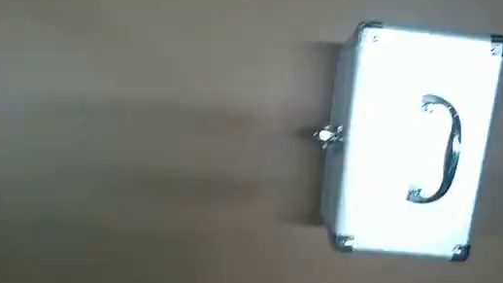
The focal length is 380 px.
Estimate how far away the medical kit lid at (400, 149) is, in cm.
42.1
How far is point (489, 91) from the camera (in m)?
0.408
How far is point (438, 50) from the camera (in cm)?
40.2
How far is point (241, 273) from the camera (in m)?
0.580
